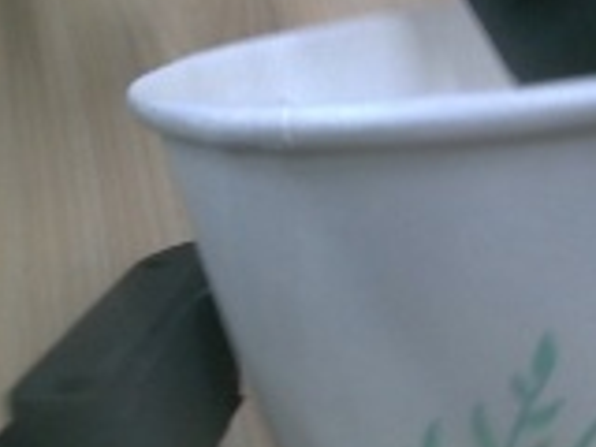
1. nearer the camera? the point at x=35, y=415 or the point at x=94, y=214
point at x=35, y=415
2. what depth is the point at x=132, y=217 at
Give it in mm. A rough figure will do.
211
3. Need depth of the point at x=534, y=258 from the camera. Give it in mm. A rough figure will do.
53
4. What distance is the point at x=24, y=437 from the camera at in mm? A rough figure will do.
70
5. Quick one: depth of the point at x=61, y=307 in mm? A rough figure will do.
198
6. Report the point-to-point distance between the point at x=35, y=415 and the point at x=94, y=214. Give it in mm. A rough figure will do.
148
7. Please give distance of the point at x=9, y=340 from the point at x=61, y=307. Give it in mm. A rough figure will do.
13
